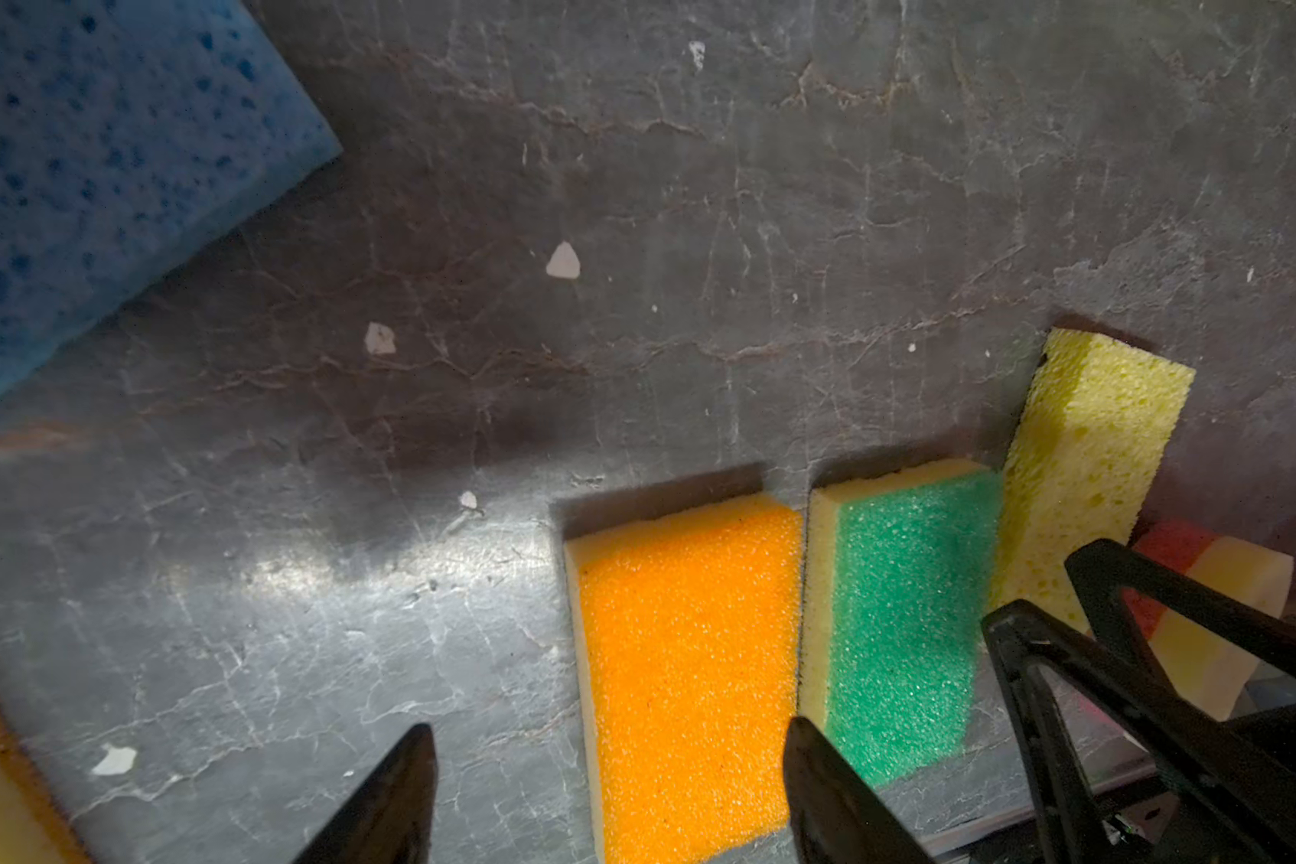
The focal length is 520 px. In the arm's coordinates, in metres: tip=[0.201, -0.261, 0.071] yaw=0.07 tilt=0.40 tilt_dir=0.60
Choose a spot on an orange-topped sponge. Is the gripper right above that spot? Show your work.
Orange-topped sponge: pixel (685, 587)
Spot straight below the gripper: (531, 583)
Offset right in the image: about 0.039 m
Offset up in the image: about 0.001 m
Image right, in the arm's axes = (cos(yaw), sin(yaw)) = (cos(0.07), sin(0.07)) = (0.998, 0.070)
Image up, in the arm's axes = (-sin(yaw), cos(yaw)) = (-0.070, 0.998)
Move = offset right * image right + offset up * image up = 0.039 * (0.998, 0.070) + 0.001 * (-0.070, 0.998) = (0.039, 0.004) m
Target = tip + move = (0.201, -0.261) + (0.039, 0.004) = (0.240, -0.257) m
Length of the move = sqrt(0.039^2 + 0.004^2) = 0.039 m
Lined up (within 0.02 m)? 0.039 >= 0.02, so no
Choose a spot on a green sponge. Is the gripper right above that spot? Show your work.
Green sponge: pixel (903, 529)
Spot straight below the gripper: (531, 583)
Offset right in the image: about 0.121 m
Offset up in the image: about 0.007 m
Image right, in the arm's axes = (cos(yaw), sin(yaw)) = (cos(0.07), sin(0.07)) = (0.998, 0.070)
Image up, in the arm's axes = (-sin(yaw), cos(yaw)) = (-0.070, 0.998)
Move = offset right * image right + offset up * image up = 0.121 * (0.998, 0.070) + 0.007 * (-0.070, 0.998) = (0.120, 0.015) m
Target = tip + move = (0.201, -0.261) + (0.120, 0.015) = (0.321, -0.246) m
Length of the move = sqrt(0.120^2 + 0.015^2) = 0.121 m
Lined up (within 0.02 m)? 0.121 >= 0.02, so no
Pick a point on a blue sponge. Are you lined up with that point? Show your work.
Blue sponge: pixel (92, 131)
Spot straight below the gripper: (531, 583)
Offset right in the image: about -0.074 m
Offset up in the image: about 0.099 m
Image right, in the arm's axes = (cos(yaw), sin(yaw)) = (cos(0.07), sin(0.07)) = (0.998, 0.070)
Image up, in the arm's axes = (-sin(yaw), cos(yaw)) = (-0.070, 0.998)
Move = offset right * image right + offset up * image up = -0.074 * (0.998, 0.070) + 0.099 * (-0.070, 0.998) = (-0.081, 0.094) m
Target = tip + move = (0.201, -0.261) + (-0.081, 0.094) = (0.120, -0.167) m
Length of the move = sqrt((-0.081)^2 + 0.094^2) = 0.124 m
Lined up (within 0.02 m)? 0.124 >= 0.02, so no
